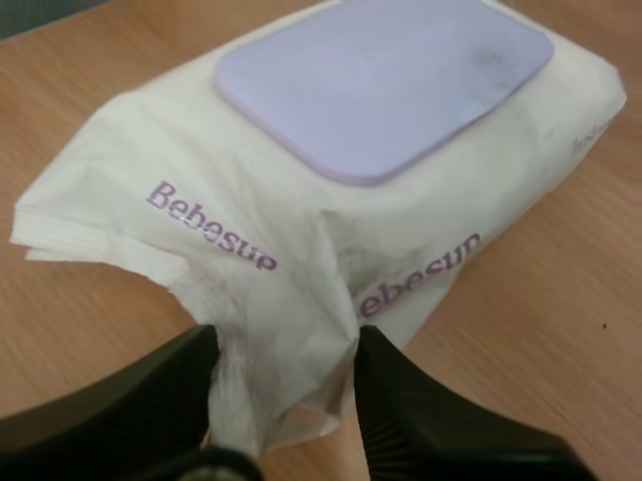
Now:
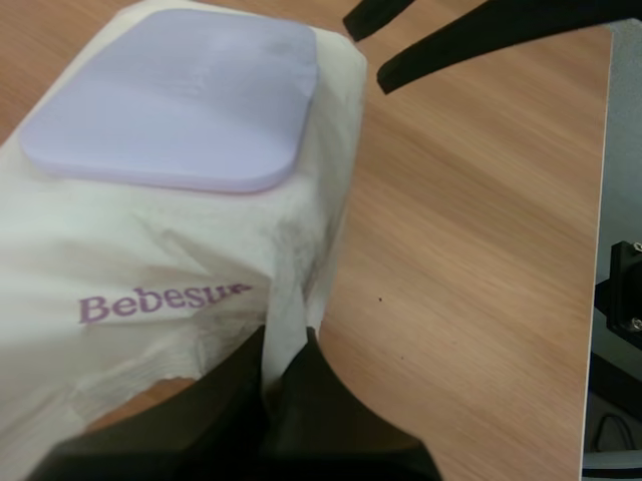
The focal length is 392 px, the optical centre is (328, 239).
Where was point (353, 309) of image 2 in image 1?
[569, 328]
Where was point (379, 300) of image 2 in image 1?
[603, 326]
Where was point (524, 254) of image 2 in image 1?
out of view
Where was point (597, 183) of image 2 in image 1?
out of view
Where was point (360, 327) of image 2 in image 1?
[576, 350]
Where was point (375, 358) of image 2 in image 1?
[593, 389]
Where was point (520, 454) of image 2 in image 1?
out of view
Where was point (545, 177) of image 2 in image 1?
out of view
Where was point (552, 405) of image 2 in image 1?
out of view
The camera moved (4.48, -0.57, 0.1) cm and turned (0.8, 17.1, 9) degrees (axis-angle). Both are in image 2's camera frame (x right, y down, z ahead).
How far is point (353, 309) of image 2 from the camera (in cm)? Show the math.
Match in image 1: (569, 328)
Lens distortion: small
With the camera's turn undone = (569, 328) rotated by (-0.8, -17.1, -9) degrees = (440, 297)
Parallax in x = 440 - 353 = 87 px
Pixels from centre = 440 - 328 = 112 px
Depth = (focal length · move right - pixels from centre · move ahead) / parallax = (392 · 4.48 - 112 · 0.1) / 87 = (1756.16 - 11.2) / 87 = 1744.96 / 87 = 20.1 cm
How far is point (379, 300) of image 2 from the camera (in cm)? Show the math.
Match in image 1: (603, 326)
Lens distortion: small
With the camera's turn undone = (603, 326) rotated by (-0.8, -17.1, -9) degrees = (464, 289)
Parallax in x = 464 - 379 = 85 px
Pixels from centre = 464 - 328 = 136 px
Depth = (focal length · move right - pixels from centre · move ahead) / parallax = (392 · 4.48 - 136 · 0.1) / 85 = (1756.16 - 13.6) / 85 = 1742.56 / 85 = 20.5 cm
